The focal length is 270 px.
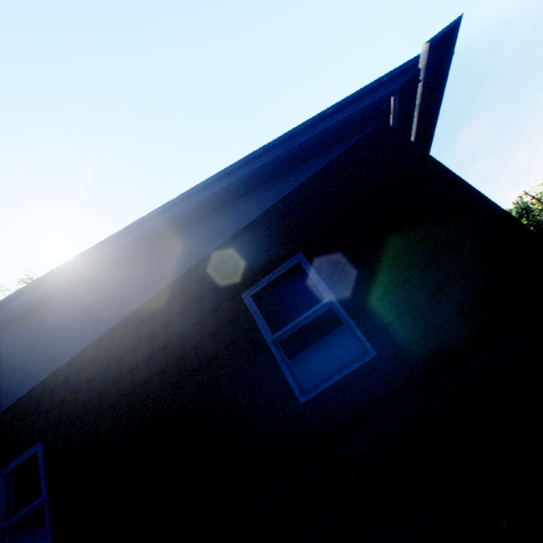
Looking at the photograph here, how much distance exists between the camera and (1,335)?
217 inches

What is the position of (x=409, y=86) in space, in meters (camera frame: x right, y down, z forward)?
(1.78, -2.38, 3.50)

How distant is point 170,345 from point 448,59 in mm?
5382

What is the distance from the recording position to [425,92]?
374 cm

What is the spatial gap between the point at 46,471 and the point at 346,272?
530 cm

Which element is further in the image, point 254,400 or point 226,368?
point 226,368

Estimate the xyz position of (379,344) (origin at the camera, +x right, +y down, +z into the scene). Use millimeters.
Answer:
(1211, 821, 3039)

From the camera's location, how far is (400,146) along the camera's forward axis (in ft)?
12.2

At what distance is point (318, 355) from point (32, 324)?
10.6 meters

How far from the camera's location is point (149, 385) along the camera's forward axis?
12.8 feet

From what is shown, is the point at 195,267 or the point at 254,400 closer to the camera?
the point at 254,400

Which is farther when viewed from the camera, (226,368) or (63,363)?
(63,363)

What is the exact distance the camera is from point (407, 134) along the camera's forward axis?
4262mm

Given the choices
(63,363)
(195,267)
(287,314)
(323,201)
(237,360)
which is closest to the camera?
(237,360)

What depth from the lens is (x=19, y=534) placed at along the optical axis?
12578mm

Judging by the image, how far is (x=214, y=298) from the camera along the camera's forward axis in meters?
4.00

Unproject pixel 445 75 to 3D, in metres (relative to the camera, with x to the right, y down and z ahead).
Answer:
(2.34, -2.65, 3.66)

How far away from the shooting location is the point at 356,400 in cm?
295

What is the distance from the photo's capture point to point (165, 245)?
4.68 m

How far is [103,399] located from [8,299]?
8.52 feet

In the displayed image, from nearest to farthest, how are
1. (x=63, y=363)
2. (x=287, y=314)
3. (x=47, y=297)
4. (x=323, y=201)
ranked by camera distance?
(x=323, y=201), (x=63, y=363), (x=47, y=297), (x=287, y=314)

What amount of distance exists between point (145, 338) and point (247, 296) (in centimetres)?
180

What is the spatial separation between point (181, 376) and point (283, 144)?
352cm
